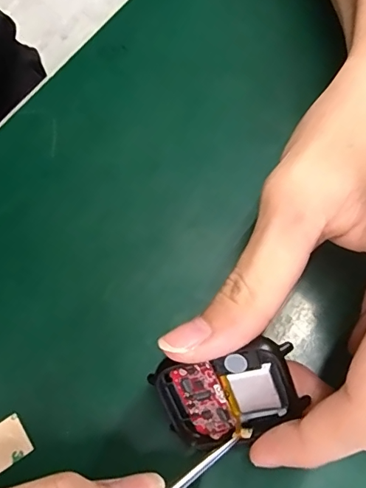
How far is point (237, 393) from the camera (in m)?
0.150
